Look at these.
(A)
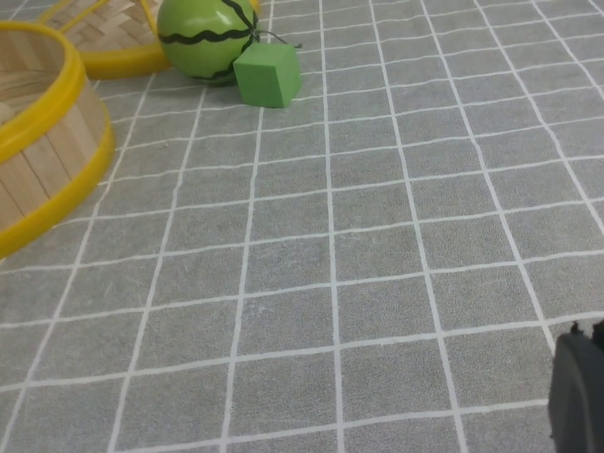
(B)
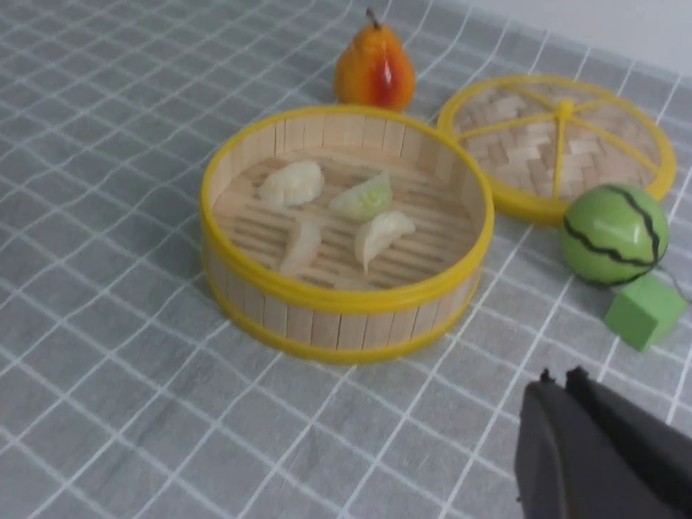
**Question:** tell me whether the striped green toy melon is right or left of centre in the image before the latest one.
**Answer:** left

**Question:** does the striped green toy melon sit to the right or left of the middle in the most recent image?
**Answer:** right

